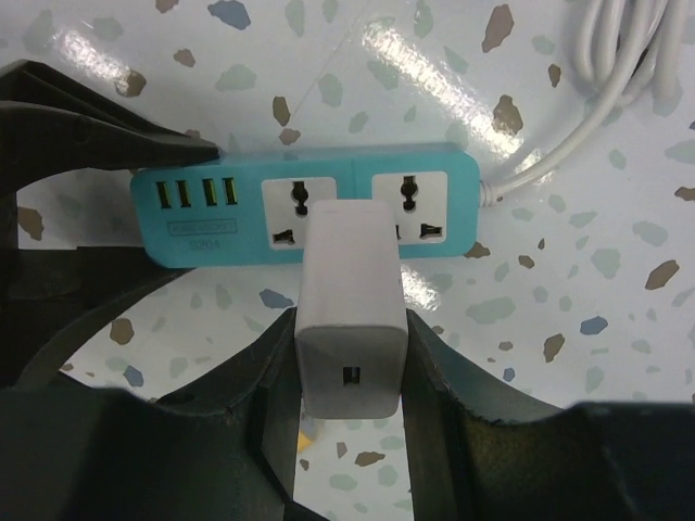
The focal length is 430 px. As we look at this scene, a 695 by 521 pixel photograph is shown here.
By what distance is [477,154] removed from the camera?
8.55 inches

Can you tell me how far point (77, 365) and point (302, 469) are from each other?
0.16 m

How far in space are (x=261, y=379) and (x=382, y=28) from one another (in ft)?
0.58

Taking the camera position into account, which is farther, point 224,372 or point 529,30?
point 529,30

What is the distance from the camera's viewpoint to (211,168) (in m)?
0.19

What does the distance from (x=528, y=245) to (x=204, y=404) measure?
20.6 cm

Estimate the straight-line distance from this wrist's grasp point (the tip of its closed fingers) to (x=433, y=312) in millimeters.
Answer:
109

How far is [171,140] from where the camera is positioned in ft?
0.59

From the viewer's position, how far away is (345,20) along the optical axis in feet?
0.65

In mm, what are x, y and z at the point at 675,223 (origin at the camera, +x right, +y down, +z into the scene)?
(173, -24, 228)

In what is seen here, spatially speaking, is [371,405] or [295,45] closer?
[371,405]

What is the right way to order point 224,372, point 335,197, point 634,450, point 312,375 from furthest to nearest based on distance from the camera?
point 335,197
point 312,375
point 224,372
point 634,450

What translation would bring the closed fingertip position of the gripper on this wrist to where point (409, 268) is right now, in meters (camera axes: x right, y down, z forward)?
(0.031, -0.017, 0.090)

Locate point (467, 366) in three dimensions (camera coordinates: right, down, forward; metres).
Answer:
(0.025, 0.022, 0.094)

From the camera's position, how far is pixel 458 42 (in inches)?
7.86

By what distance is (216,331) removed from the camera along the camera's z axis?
0.25 m

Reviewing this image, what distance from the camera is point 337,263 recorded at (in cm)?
12.9

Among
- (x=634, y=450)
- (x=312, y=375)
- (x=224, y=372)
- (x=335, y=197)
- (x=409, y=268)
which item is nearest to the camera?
(x=634, y=450)

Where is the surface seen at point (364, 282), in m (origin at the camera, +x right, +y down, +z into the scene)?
(0.002, 0.005, 0.124)

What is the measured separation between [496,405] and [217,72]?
0.660 feet

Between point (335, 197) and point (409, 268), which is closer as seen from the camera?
point (335, 197)

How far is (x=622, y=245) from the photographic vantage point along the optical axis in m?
0.23

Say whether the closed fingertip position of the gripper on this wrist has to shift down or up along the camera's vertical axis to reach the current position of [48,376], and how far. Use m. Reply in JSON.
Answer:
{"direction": "down", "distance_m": 0.022}

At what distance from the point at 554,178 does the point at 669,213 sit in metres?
0.07

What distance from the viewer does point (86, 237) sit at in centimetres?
23.5

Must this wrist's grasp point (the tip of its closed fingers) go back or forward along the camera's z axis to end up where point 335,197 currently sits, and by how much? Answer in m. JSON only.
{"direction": "forward", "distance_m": 0.043}
